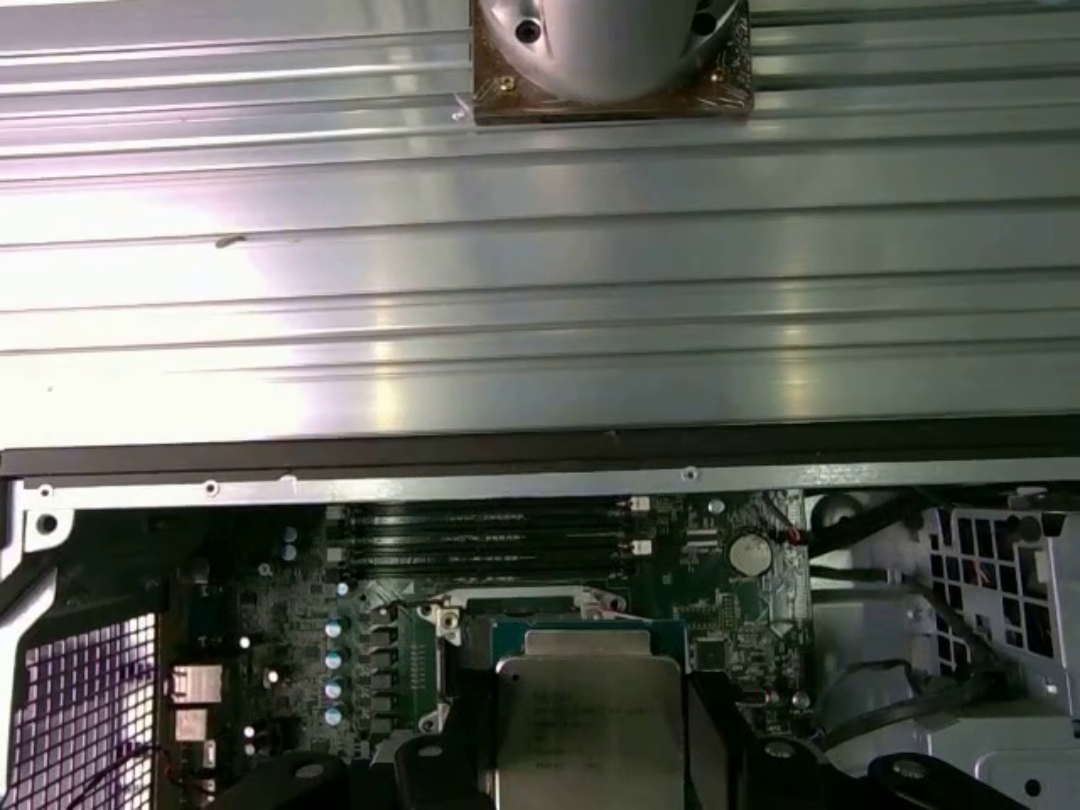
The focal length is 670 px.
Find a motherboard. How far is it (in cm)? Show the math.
Pixel: (358, 608)
Edge pixels: (224, 644), (808, 602)
Apparent span = √((808 - 224)² + (644 - 602)²) = 586 px
Physical span ≈ 29.0 cm
Distance = focal length × physical span / apparent span = 670 × 29.0 / 586 = 33.2 cm
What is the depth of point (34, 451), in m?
0.194
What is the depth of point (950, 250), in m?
0.371
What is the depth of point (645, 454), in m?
0.189
